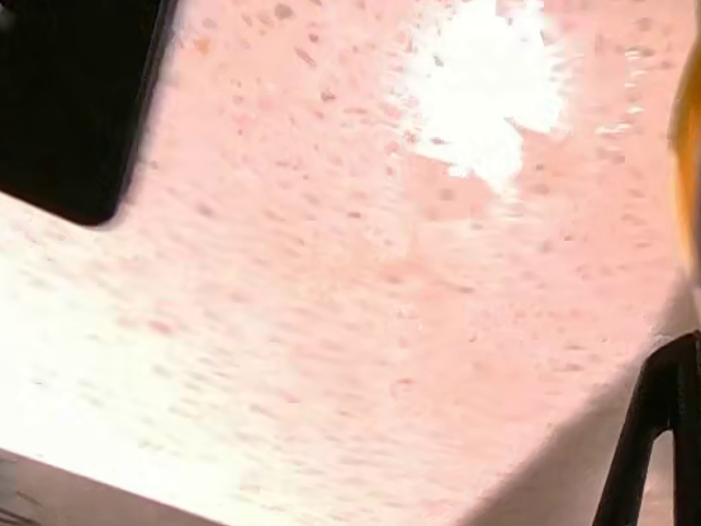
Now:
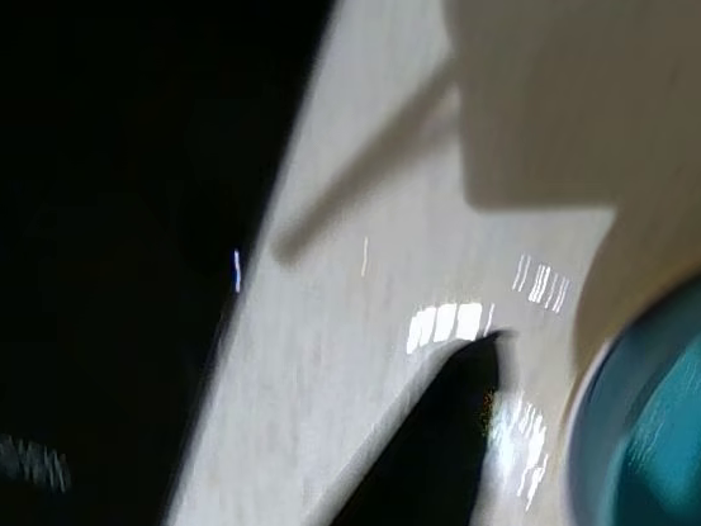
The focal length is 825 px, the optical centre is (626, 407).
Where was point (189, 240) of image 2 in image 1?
out of view
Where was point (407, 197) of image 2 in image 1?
out of view
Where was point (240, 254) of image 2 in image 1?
out of view
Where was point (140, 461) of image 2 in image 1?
[104, 29]
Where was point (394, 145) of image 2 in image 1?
out of view
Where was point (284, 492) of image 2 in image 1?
[294, 102]
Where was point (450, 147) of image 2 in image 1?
out of view
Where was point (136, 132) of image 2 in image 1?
out of view
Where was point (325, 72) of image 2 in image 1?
out of view
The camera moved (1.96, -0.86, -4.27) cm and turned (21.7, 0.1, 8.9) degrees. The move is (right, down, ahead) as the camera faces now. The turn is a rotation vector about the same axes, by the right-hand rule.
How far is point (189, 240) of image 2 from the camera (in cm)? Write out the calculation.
Match in image 1: out of view, so can't triangulate
Depth by eye ≈ 21.5 cm
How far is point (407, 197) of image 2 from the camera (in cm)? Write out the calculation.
Match in image 1: out of view, so can't triangulate
Depth by eye ≈ 22.2 cm
